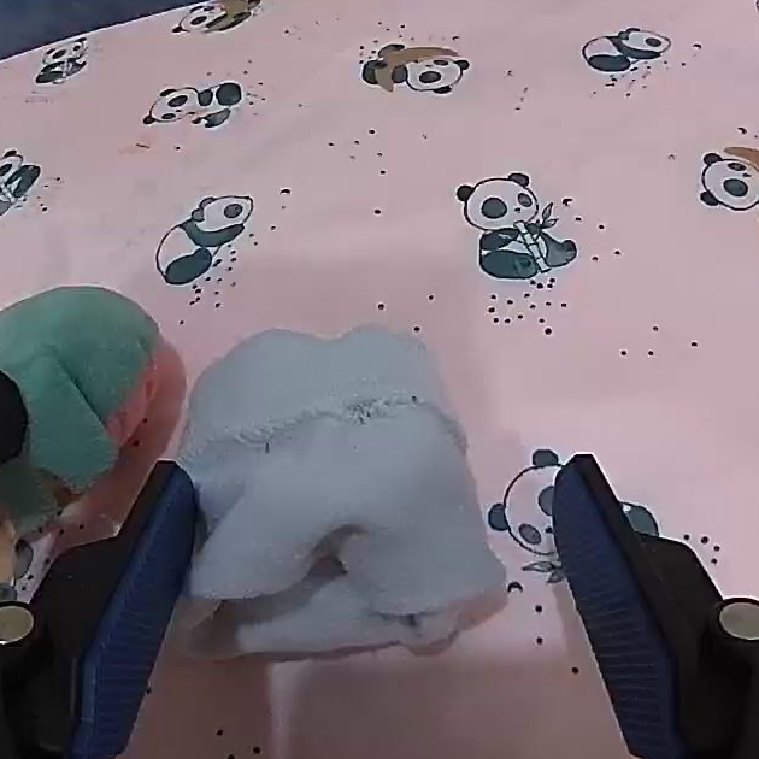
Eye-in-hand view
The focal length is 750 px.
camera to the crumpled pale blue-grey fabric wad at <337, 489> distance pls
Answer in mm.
109mm
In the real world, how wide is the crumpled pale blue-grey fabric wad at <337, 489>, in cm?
4.5cm
